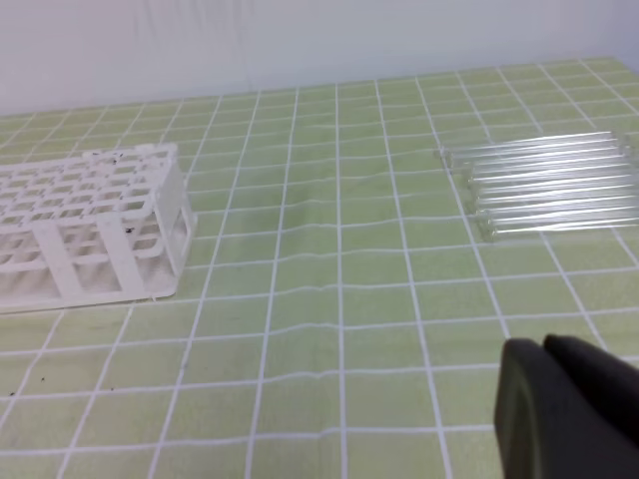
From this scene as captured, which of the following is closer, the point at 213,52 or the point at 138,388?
the point at 138,388

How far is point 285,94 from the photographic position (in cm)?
72.6

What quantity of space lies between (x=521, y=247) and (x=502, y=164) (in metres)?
0.127

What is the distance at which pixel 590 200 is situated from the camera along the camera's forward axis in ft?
1.481

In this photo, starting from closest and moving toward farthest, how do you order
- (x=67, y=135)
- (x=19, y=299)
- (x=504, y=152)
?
(x=19, y=299) < (x=504, y=152) < (x=67, y=135)

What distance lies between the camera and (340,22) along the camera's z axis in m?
0.707

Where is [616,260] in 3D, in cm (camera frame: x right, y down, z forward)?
(19.5, 0.3, 38.8)

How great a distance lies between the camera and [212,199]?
0.522 meters

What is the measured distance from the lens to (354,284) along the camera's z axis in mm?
398

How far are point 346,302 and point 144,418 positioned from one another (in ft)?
0.455

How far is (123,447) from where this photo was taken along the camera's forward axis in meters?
0.309

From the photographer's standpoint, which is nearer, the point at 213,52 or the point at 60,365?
the point at 60,365

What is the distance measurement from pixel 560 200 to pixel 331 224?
17.1cm

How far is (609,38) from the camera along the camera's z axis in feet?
2.319

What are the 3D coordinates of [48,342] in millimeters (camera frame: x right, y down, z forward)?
(-164, 55, 385)

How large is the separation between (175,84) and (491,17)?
383 mm

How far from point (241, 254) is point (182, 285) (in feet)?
0.163

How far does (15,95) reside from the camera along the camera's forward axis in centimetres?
77.1

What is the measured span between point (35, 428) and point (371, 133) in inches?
15.87

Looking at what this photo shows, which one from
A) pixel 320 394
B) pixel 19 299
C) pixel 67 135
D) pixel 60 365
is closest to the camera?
pixel 320 394

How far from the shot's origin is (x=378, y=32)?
71.1 cm

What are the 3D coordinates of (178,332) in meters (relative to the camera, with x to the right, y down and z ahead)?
(-0.081, 0.048, 0.379)

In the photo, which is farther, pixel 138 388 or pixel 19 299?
pixel 19 299
